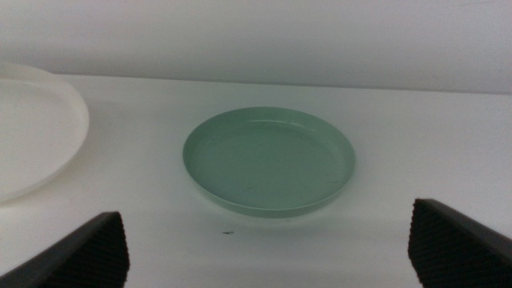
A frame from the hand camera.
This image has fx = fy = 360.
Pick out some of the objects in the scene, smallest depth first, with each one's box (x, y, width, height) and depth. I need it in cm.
1. green plate: [183, 107, 172, 111], 41.0 cm
2. white plate: [0, 62, 89, 139], 45.1 cm

